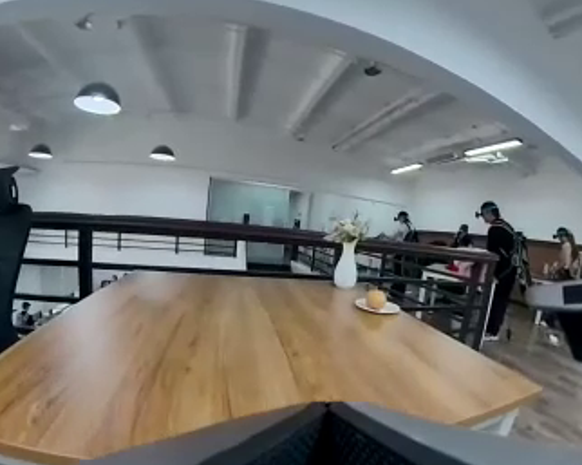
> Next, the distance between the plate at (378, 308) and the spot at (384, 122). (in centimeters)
Roughly 479.7cm.
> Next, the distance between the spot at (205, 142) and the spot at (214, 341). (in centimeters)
Roughly 607.4cm.
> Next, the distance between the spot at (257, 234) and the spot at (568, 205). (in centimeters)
Roughly 522.9cm.
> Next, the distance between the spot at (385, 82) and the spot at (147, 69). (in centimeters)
Roughly 403.8cm.
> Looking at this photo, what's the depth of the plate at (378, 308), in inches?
Roughly 32.7in.
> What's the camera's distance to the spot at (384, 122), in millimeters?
Roughly 4778mm.
